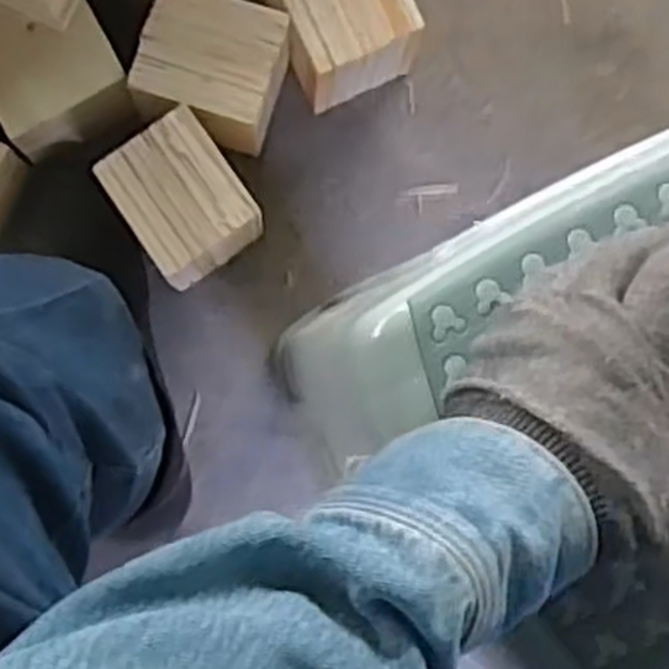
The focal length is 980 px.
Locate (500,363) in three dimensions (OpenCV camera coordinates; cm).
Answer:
(6.8, 1.2, 41.1)

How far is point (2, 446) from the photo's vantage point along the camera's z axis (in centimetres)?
33.1

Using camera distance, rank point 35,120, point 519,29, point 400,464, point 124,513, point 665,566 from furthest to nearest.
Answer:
point 519,29 > point 35,120 > point 124,513 > point 665,566 > point 400,464

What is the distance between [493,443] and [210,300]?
1.424 feet

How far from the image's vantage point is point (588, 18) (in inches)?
31.18

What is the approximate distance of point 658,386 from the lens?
1.251ft

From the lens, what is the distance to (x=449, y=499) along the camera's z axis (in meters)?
0.34

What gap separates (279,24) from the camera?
27.24 inches

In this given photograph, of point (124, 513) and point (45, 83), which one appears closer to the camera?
point (124, 513)

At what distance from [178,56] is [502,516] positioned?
0.45m

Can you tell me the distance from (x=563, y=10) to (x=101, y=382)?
46.6cm

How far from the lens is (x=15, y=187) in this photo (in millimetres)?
737

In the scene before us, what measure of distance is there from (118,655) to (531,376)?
7.81 inches

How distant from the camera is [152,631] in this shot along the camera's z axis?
0.905 feet

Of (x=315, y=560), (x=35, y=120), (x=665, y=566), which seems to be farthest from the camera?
(x=35, y=120)

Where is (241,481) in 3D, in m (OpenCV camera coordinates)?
(-0.072, 0.114, 0.747)

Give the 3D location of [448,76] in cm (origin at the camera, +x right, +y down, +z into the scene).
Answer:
(8.6, -19.9, 78.2)

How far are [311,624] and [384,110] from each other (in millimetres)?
549

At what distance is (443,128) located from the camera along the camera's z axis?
0.78m

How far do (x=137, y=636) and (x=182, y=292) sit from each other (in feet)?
1.66

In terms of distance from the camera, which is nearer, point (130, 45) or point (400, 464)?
point (400, 464)

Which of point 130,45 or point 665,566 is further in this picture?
point 130,45

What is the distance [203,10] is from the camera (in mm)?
691
